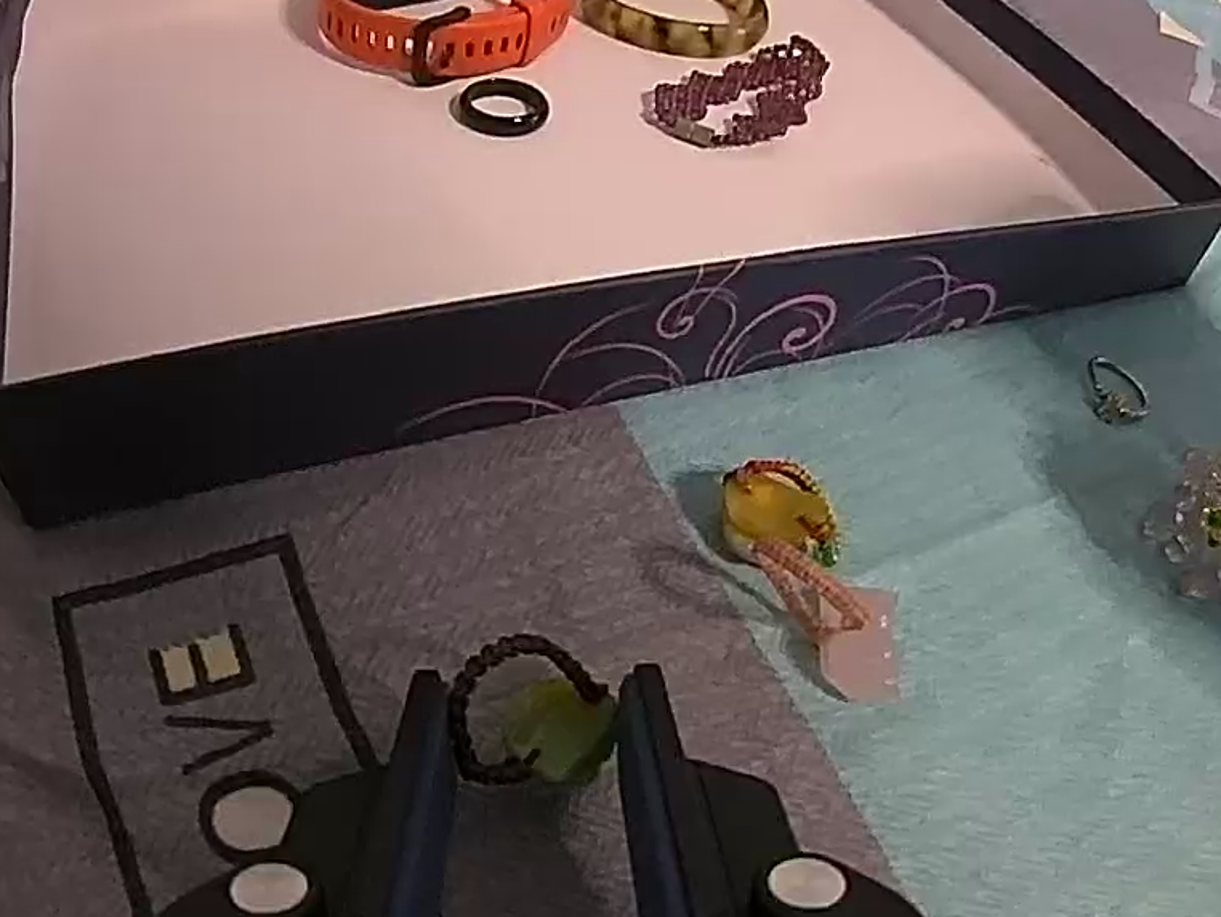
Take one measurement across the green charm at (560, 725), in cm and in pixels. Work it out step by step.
Real span ≈ 1.3 cm
Edges: (548, 779), (570, 684)
Apparent span = √((570 − 548)² + (779 − 684)²) = 98 px
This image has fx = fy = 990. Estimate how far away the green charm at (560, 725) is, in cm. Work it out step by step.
Distance = focal length × real span ÷ apparent span = 990 × 1.3 ÷ 98 = 13.1 cm
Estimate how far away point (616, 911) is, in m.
0.121
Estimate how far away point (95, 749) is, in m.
0.125
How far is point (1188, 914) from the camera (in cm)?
12.3
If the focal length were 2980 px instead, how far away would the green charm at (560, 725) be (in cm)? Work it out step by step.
Distance = focal length × real span ÷ apparent span = 2980 × 1.3 ÷ 98 = 39.5 cm
